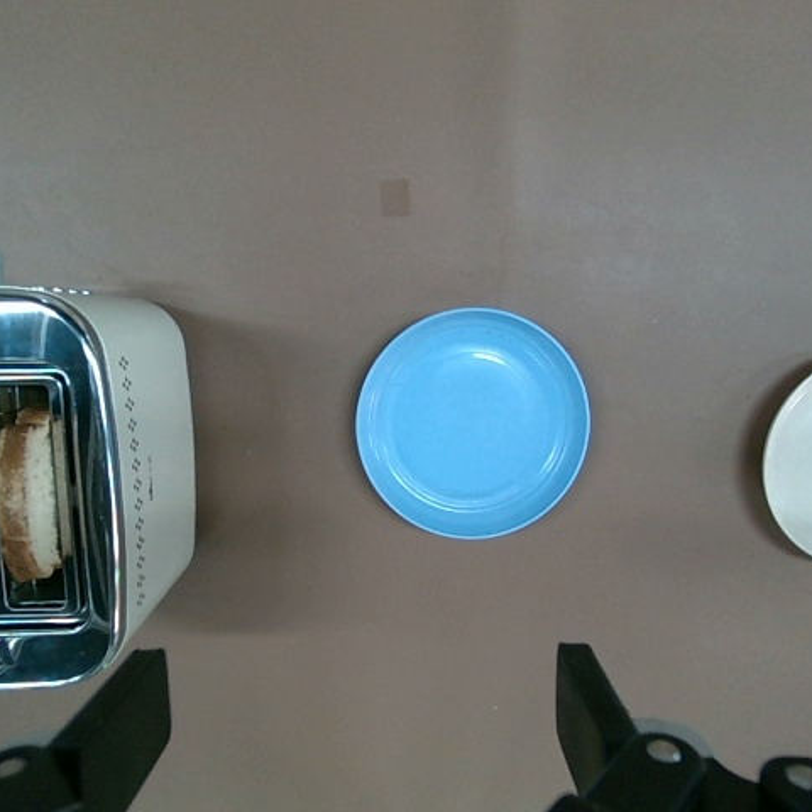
Tell me how to nudge the arm so it's aiming right at the bright blue plate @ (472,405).

Right by 6.5 cm, up by 3.4 cm

Tell me the distance between the camera and the bright blue plate.

56.5 cm

